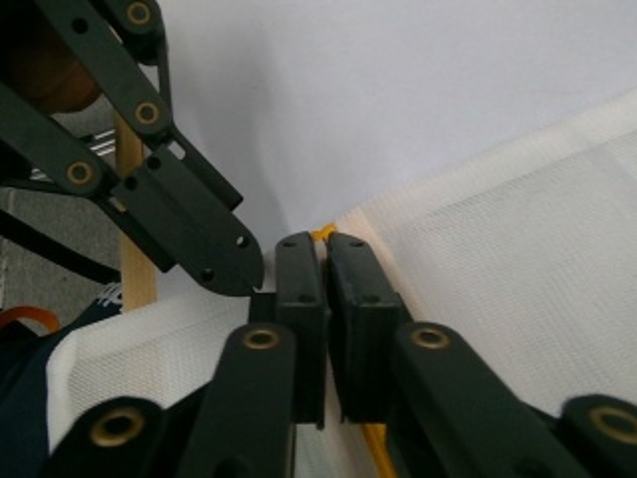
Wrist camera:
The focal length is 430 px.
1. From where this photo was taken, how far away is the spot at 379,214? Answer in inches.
4.5 in
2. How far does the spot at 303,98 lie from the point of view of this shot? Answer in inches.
6.0 in
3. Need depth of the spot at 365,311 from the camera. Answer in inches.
2.9 in
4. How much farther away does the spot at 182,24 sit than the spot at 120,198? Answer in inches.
3.6 in
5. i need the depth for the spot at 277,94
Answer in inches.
6.2 in
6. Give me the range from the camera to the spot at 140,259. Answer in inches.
5.4 in
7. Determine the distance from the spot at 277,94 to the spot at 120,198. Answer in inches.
3.2 in
